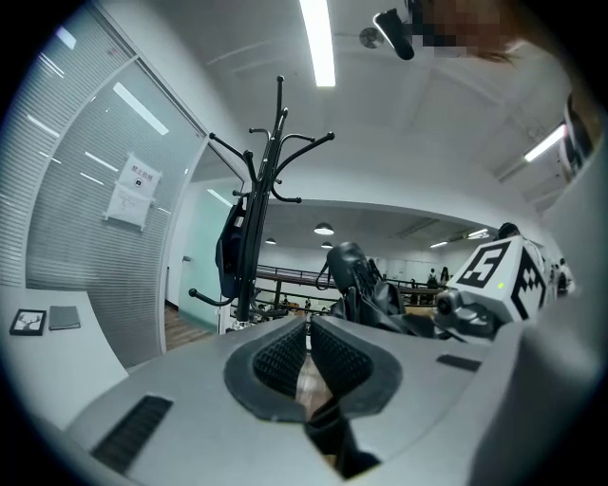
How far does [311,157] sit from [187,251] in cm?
254.2

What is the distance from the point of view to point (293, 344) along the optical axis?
3.24 inches

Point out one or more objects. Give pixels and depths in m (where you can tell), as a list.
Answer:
- dark strap (332, 432)
- dark bag (231, 251): 0.373 m

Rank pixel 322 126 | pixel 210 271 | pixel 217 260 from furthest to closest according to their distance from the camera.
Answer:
pixel 322 126 > pixel 210 271 > pixel 217 260

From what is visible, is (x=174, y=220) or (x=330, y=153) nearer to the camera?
(x=174, y=220)

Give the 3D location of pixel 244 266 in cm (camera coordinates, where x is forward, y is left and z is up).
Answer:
(34.0, 15.3, -5.7)

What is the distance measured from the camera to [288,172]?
218.0cm

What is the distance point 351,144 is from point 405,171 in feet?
3.19

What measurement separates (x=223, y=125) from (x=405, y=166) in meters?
2.71

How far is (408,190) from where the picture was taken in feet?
5.96

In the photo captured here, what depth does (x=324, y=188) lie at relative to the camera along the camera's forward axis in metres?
2.03

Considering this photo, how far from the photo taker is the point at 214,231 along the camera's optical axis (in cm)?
189.2

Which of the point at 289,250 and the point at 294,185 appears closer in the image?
the point at 294,185

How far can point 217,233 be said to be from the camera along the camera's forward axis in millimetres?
1882

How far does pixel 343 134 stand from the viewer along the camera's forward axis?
2.10 meters

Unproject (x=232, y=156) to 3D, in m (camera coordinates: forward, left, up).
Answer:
(1.650, 0.999, 1.196)

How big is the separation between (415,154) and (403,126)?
2.044 feet

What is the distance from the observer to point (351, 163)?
2.03 meters
